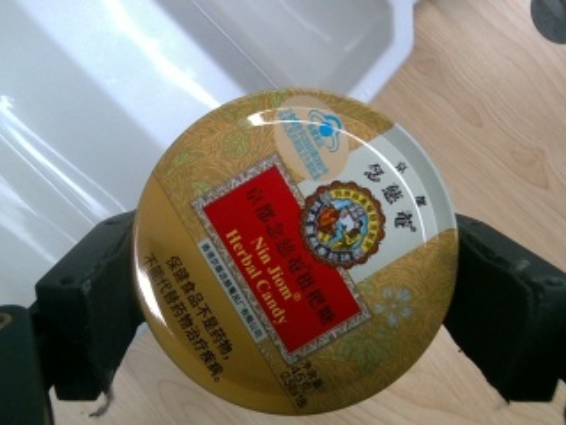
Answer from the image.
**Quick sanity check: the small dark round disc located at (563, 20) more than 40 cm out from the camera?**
no

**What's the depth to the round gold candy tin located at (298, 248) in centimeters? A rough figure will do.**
Its depth is about 8 cm.

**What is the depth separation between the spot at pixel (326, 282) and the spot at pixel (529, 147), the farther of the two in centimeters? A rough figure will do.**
20 cm behind.

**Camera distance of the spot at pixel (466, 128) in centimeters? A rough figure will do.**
Maybe 28 cm.

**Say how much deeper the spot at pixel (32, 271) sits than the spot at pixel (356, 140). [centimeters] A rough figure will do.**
Around 15 cm deeper.

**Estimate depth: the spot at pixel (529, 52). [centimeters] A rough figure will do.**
28 cm, roughly.

